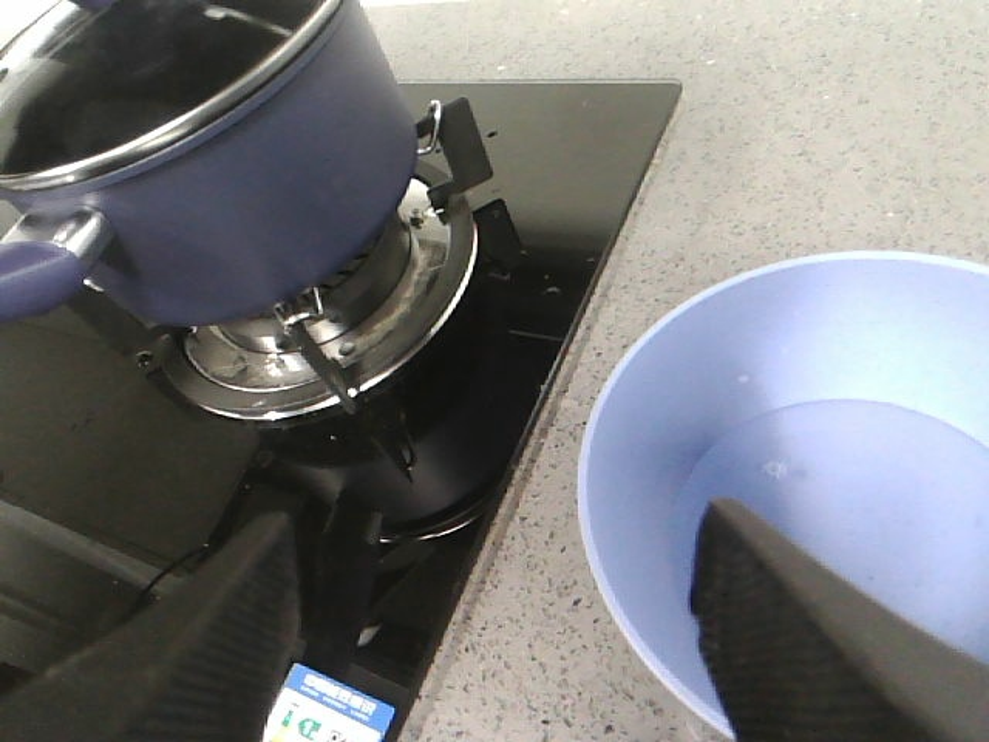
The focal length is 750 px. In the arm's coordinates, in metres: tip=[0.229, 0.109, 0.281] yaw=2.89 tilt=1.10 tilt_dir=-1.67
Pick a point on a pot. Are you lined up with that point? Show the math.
Pot: pixel (204, 155)
Spot straight below the gripper: below the image
Offset right in the image ≈ -0.100 m
Offset up in the image ≈ 0.162 m
Image right, in the arm's axes = (cos(yaw), sin(yaw)) = (cos(2.89), sin(2.89)) = (-0.969, 0.249)
Image up, in the arm's axes = (-sin(yaw), cos(yaw)) = (-0.249, -0.969)
Move = offset right × image right + offset up × image up = -0.100 × (-0.969, 0.249) + 0.162 × (-0.249, -0.969) = (0.057, -0.182) m
Target = tip + move = (0.229, 0.109) + (0.057, -0.182) = (0.286, -0.073) m
Length of the move = √(0.057² + (-0.182)²) = 0.191 m
Lined up (within 0.02 m)? 0.191 ≥ 0.02, so no
